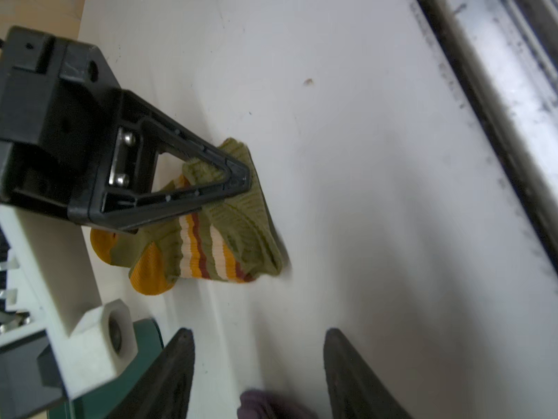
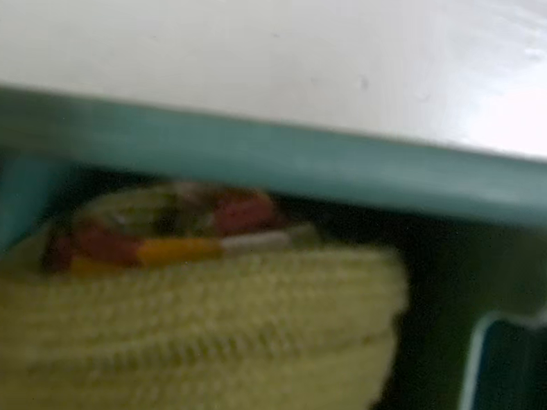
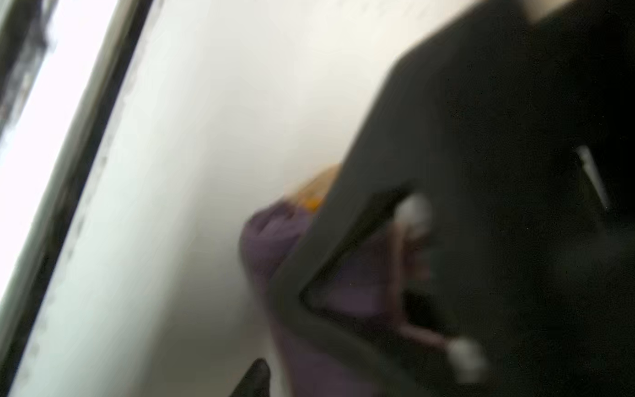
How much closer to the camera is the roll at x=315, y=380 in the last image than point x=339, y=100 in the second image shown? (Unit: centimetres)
3.7 cm.
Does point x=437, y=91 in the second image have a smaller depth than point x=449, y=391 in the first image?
No.
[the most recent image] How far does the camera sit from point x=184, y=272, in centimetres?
9.6 cm.
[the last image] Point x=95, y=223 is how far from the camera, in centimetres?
8.4 cm.
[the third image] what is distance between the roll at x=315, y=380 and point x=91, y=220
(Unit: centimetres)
7.2 cm.
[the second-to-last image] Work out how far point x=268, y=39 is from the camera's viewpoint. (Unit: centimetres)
12.0 cm.
